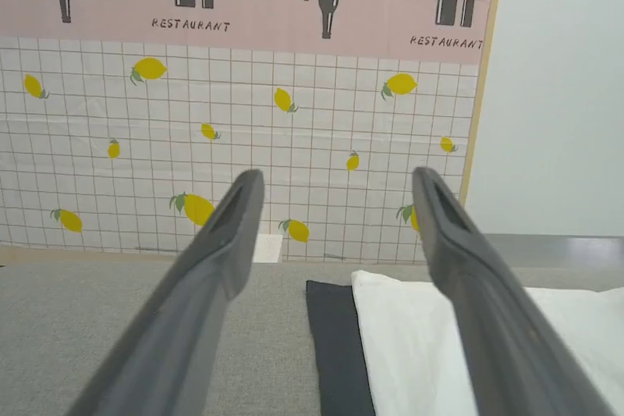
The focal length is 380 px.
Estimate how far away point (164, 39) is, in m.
0.879
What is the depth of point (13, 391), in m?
0.300
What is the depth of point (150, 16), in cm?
86.4
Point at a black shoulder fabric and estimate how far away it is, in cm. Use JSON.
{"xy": [345, 402], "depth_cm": 30.2}
